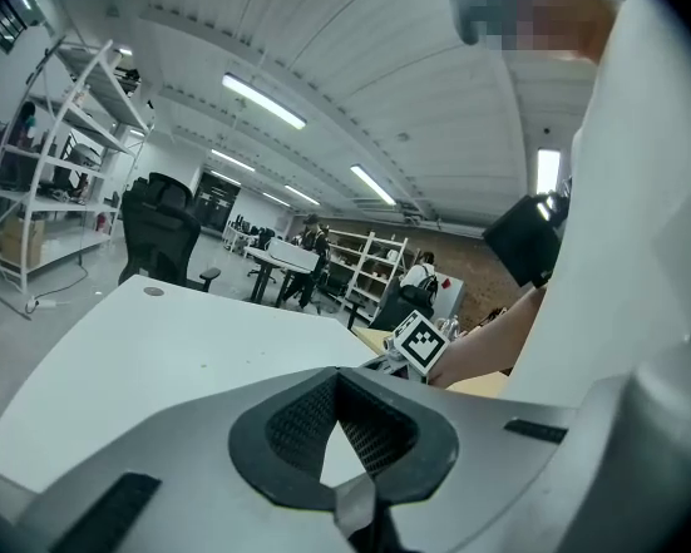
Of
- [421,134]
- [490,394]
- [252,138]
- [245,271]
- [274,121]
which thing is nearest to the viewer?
[490,394]

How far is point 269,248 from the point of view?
2447 mm

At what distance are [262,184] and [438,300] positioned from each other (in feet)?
18.092

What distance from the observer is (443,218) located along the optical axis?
400.9 cm

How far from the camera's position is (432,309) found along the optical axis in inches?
65.22

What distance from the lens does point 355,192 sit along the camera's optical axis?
4705 millimetres

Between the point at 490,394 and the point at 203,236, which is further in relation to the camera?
the point at 203,236

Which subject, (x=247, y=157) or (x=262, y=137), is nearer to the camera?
(x=262, y=137)

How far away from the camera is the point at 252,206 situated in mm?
5232

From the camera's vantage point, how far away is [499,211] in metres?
2.710

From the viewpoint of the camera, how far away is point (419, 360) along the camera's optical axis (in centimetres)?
25.4

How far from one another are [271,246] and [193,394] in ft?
7.914

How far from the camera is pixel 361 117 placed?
205.3cm

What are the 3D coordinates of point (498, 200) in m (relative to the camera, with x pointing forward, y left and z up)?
(2.457, -2.436, 1.200)

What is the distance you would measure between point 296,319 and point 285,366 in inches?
12.51

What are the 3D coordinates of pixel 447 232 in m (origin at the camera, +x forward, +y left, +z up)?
(3.807, -2.196, 0.942)

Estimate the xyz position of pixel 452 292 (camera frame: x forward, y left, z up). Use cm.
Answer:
(296.3, -178.1, -27.1)

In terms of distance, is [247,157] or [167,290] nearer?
[167,290]

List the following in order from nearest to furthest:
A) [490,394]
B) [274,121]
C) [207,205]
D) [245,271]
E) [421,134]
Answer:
[490,394] → [421,134] → [274,121] → [245,271] → [207,205]

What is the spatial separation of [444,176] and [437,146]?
2.134 feet

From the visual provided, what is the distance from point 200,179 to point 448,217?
6.882 metres

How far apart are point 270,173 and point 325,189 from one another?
1.704 metres

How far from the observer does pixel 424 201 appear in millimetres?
3621
